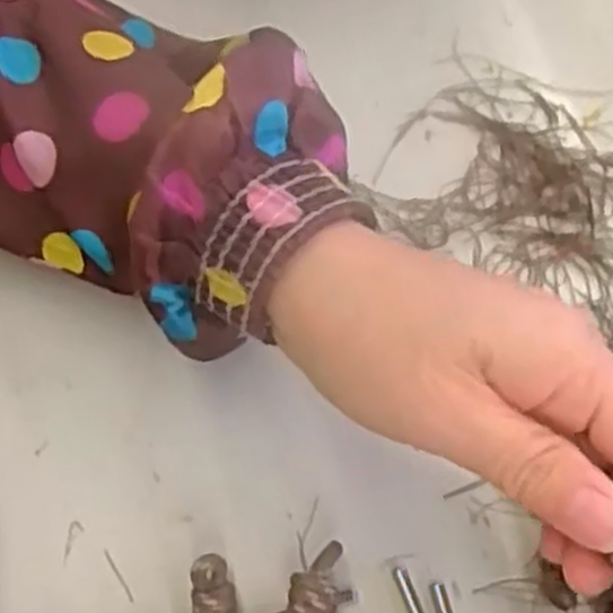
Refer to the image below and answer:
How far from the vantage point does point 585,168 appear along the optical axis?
36.6cm

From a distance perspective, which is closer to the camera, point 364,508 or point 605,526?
point 605,526

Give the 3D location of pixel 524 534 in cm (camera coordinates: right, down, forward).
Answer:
(7.5, 8.0, 31.2)

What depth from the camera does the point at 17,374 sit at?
330 mm

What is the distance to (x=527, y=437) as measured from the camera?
22.8 cm

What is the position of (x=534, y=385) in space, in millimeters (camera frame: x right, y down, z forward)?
(56, 20, 228)

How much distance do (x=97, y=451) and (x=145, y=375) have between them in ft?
0.113

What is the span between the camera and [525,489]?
0.751 feet

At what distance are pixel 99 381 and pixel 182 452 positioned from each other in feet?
0.142

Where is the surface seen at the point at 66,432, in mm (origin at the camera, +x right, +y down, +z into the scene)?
(-91, 48, 322)

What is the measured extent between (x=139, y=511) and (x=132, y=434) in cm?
3.0

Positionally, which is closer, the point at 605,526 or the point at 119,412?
the point at 605,526

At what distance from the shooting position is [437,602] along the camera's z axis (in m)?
0.301

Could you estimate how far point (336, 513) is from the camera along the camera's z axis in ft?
1.029

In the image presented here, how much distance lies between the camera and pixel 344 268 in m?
0.239

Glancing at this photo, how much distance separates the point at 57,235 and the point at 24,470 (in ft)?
0.288

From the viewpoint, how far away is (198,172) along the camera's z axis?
25.1 cm

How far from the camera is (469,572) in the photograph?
0.307 meters

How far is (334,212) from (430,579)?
0.449 ft
